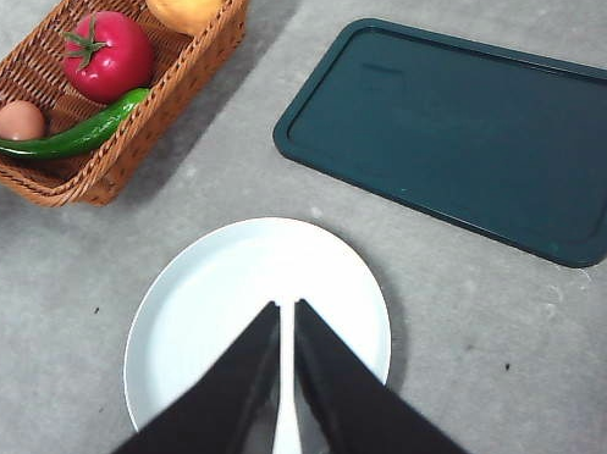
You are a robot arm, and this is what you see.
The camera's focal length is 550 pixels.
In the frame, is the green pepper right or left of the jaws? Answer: Left.
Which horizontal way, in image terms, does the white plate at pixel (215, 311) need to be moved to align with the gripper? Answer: Right.
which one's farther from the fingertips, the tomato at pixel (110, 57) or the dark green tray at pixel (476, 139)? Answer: The tomato.
